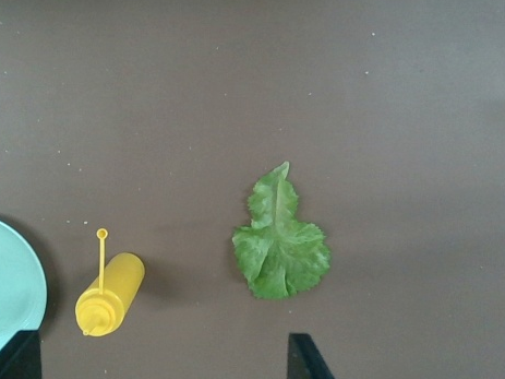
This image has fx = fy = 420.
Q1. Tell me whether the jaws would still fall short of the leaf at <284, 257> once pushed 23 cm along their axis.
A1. Yes

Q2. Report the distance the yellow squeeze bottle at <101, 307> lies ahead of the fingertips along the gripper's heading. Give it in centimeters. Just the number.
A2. 22.3

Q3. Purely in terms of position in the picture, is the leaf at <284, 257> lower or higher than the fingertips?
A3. Higher

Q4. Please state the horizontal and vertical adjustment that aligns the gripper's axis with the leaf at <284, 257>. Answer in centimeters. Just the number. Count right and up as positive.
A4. [12.4, -6.8]

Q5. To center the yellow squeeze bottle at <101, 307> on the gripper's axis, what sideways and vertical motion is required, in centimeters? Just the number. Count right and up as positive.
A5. [-7.5, -7.7]

